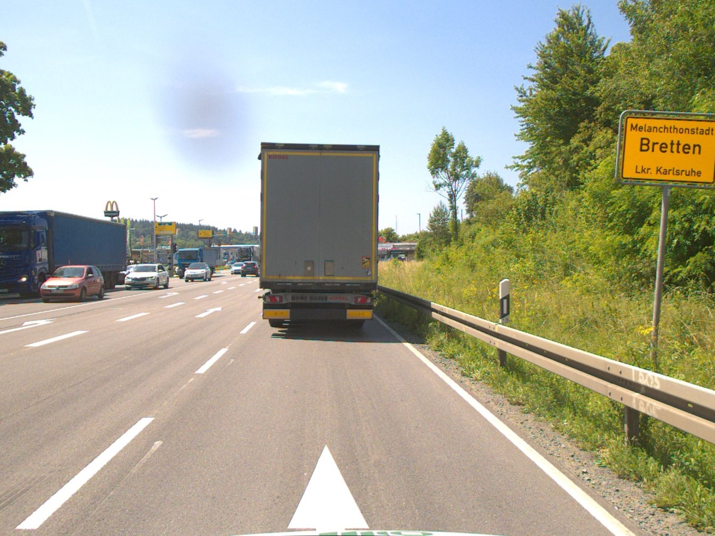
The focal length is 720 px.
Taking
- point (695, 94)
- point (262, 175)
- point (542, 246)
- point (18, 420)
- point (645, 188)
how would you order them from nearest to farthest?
point (18, 420) → point (645, 188) → point (262, 175) → point (695, 94) → point (542, 246)

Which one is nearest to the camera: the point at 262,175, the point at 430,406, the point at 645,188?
the point at 645,188

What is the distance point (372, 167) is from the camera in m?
17.5

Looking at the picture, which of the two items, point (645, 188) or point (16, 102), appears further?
point (16, 102)

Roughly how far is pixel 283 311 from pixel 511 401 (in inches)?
299

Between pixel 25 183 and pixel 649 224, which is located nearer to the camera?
pixel 649 224

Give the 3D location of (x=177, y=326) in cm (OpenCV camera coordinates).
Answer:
(-440, 137, 1751)

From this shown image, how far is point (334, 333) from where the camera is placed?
1633 centimetres

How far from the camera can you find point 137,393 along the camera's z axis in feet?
28.0

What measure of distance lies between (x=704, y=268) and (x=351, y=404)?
301 inches

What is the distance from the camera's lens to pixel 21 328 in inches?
671

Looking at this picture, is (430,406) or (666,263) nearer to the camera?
(430,406)

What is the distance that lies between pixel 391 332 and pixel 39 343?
7678 millimetres

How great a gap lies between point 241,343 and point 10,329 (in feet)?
20.7

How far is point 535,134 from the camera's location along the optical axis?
4543 centimetres

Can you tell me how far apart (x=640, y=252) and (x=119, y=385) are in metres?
11.7

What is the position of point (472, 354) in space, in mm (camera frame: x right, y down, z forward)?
(1734, 1256, 11003)

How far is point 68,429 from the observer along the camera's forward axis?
21.6 feet

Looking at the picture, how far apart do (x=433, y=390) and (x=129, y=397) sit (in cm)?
367

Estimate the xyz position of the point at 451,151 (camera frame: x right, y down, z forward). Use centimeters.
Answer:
(614, -728, 4734)

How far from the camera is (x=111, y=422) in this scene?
6.90m

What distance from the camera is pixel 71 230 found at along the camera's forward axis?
124ft

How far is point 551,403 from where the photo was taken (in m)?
7.66
